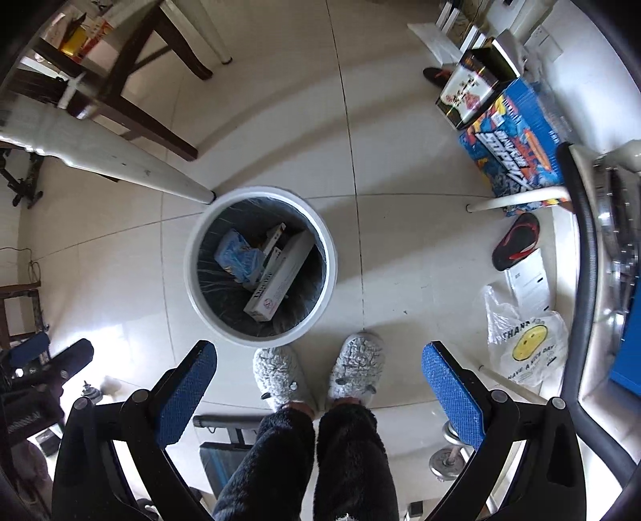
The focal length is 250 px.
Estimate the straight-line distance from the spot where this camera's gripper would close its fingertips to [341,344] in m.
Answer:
0.520

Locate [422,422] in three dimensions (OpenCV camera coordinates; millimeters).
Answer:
(318, 463, 613)

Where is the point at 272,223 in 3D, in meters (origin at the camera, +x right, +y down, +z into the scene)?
(-0.098, -0.102, 0.505)

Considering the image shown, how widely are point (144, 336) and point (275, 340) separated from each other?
2.063 feet

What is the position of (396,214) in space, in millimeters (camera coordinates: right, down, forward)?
(197, -148, 602)

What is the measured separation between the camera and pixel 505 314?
532mm

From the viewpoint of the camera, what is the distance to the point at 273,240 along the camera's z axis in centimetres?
49.3

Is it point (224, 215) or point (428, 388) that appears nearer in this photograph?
point (224, 215)

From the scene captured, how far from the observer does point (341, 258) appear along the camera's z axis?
616 millimetres

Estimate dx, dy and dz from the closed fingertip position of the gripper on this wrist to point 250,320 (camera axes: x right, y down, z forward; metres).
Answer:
(-0.123, 0.049, 0.295)

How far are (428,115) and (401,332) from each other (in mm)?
640

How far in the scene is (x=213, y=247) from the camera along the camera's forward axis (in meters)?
0.413

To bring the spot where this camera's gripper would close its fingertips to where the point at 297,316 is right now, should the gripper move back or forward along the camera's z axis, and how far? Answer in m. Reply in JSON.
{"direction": "forward", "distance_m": 0.265}

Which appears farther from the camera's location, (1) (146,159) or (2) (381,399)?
(2) (381,399)

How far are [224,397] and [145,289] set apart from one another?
43.2cm

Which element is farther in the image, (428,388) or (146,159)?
(428,388)

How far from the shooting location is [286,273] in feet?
1.495

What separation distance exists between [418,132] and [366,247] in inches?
14.84

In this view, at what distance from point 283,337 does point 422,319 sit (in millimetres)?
411

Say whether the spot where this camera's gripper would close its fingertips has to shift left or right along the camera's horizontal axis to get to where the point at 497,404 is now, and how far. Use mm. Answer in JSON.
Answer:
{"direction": "right", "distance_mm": 62}

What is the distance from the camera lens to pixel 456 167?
1.912 feet

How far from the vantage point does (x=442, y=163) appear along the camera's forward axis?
0.586m

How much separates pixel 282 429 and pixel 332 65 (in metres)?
1.027

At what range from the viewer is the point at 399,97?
1.913ft

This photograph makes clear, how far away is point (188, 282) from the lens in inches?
14.49
